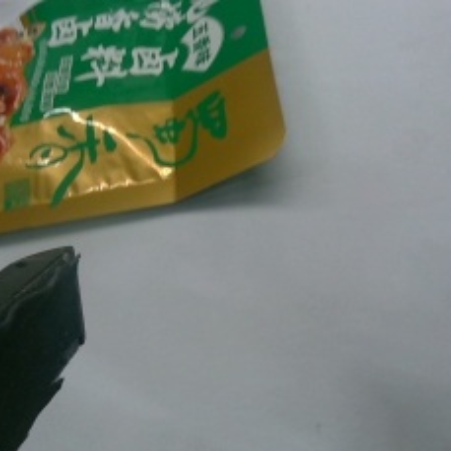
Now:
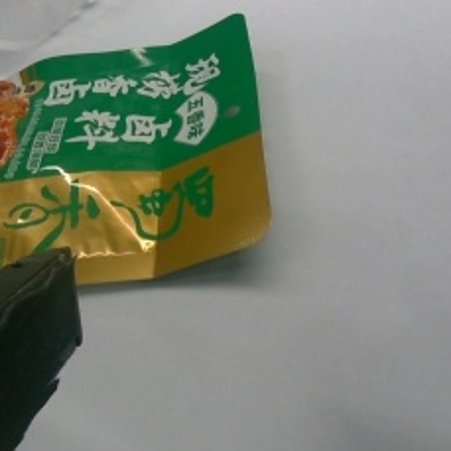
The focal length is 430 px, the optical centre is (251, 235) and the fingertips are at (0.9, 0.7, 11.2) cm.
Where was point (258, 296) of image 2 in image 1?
[278, 211]
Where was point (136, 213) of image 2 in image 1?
[153, 143]
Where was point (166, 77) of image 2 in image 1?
[167, 7]
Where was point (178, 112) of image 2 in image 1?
[184, 40]
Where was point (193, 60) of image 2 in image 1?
out of view
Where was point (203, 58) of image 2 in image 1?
out of view
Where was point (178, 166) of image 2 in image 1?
[188, 93]
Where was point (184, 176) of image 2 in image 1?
[195, 102]
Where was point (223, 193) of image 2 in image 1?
[236, 115]
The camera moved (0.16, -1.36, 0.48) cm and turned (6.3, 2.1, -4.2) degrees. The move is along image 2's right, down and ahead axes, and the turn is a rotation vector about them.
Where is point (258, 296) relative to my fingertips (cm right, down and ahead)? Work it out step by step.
Match in image 1: (278, 211)
Lens distortion: small
Without the rotation = (278, 211) rotated by (-6.3, -2.1, 4.2) degrees = (262, 260)
Disparity in y = 260 - 296 = -36 px
Pixels from centre = 260 - 235 = 25 px
Depth = (focal length * move down - pixels from centre * move ahead) / disparity = (430 * (-1.36) - 25 * 0.48) / (-36) = (-584.8 - 12) / (-36) = -596.8 / (-36) = 16.6 cm
Right of the camera = (x - centre x) * depth / focal length = (258 - 251) * 16.6 / 430 = 0.3 cm
Down from the camera = (y - centre y) * depth / focal length = (296 - 235) * 16.6 / 430 = 2.4 cm
From the fingertips = (right, down, depth) - fingertips = (0.3, 2.4, 16.6) - (0.9, 0.7, 11.2) = (-0.6, 1.7, 5.4) cm
Is that point where the fingertips would close? no
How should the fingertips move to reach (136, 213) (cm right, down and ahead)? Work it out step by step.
Match in image 1: (153, 143)
Lens distortion: small
Without the rotation = (153, 143) rotated by (-6.3, -2.1, 4.2) degrees = (143, 183)
Disparity in y = 183 - 213 = -30 px
Pixels from centre = 183 - 235 = -52 px
Depth = (focal length * move down - pixels from centre * move ahead) / disparity = (430 * (-1.36) - (-52) * 0.48) / (-30) = (-584.8 - (-24.96)) / (-30) = -559.84 / (-30) = 18.7 cm
Right of the camera = (x - centre x) * depth / focal length = (136 - 251) * 18.7 / 430 = -5.0 cm
Down from the camera = (y - centre y) * depth / focal length = (213 - 235) * 18.7 / 430 = -1.0 cm
From the fingertips = (right, down, depth) - fingertips = (-5.0, -1.0, 18.7) - (0.9, 0.7, 11.2) = (-5.9, -1.7, 7.5) cm
Is that point where the fingertips would close? no
